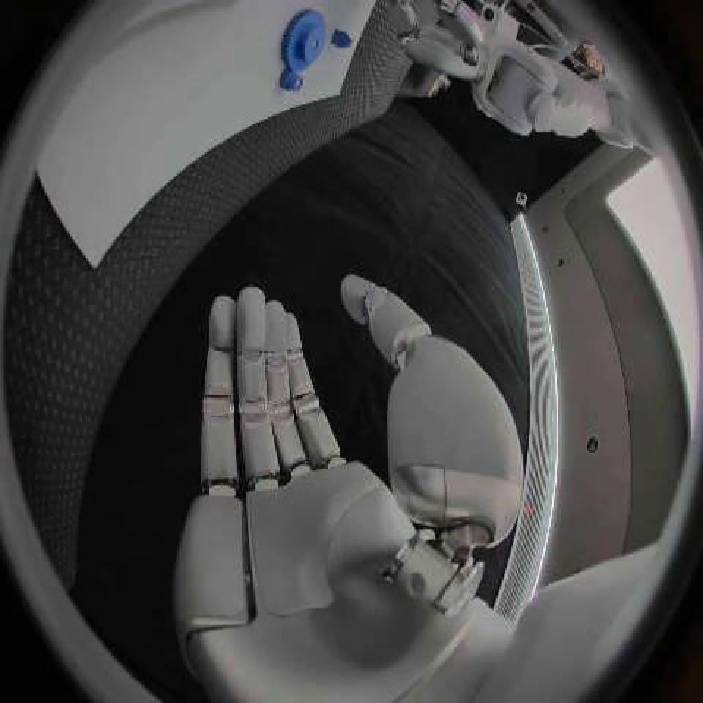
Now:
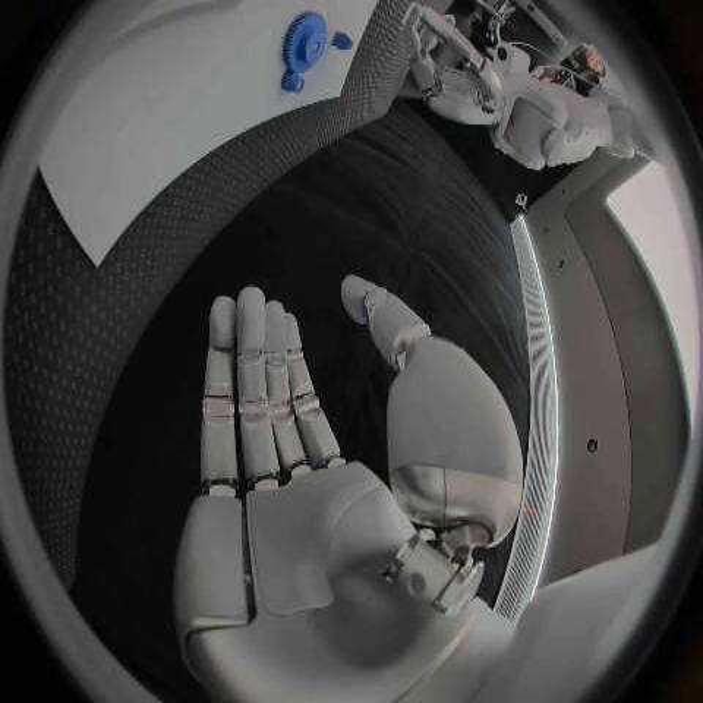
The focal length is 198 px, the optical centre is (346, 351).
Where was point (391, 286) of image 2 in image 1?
[391, 285]
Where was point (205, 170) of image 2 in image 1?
[203, 170]
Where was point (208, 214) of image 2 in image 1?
[207, 214]
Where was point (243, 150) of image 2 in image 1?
[242, 149]
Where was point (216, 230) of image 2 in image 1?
[214, 230]
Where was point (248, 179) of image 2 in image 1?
[247, 178]
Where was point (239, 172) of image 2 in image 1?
[238, 171]
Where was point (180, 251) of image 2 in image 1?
[179, 251]
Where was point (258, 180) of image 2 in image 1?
[257, 180]
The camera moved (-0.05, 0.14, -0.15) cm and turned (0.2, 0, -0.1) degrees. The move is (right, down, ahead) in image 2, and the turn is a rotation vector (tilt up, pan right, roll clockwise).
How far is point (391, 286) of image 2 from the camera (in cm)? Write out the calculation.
Same point in image 1: (391, 285)
Lens distortion: too large to triangulate
Depth by eye ≈ 82.1 cm
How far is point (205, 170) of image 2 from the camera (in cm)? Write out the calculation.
Same point in image 1: (203, 170)
Lens distortion: too large to triangulate
Depth by eye ≈ 13.7 cm
